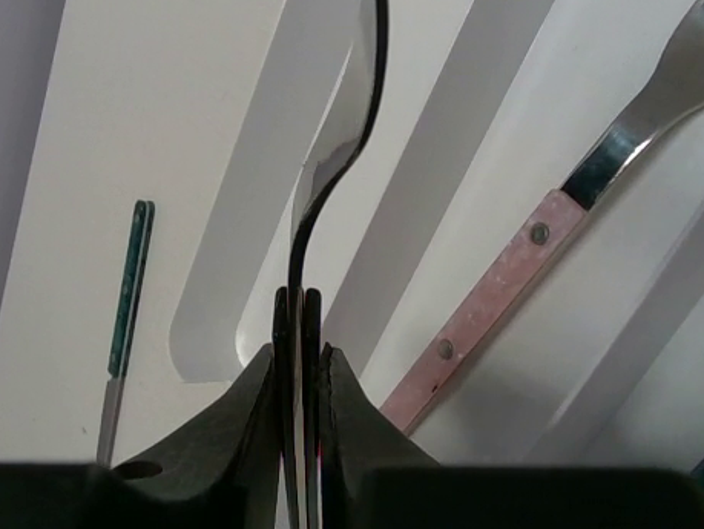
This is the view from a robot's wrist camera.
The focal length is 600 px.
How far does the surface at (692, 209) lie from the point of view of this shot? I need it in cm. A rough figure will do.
15 cm
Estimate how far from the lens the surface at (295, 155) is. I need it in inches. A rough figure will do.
10 in
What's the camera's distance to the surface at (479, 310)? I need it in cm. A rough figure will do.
18 cm
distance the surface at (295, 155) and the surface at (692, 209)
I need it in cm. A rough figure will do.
15 cm
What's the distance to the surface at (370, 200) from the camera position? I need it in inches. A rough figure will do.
9 in
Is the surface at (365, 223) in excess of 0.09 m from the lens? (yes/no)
yes
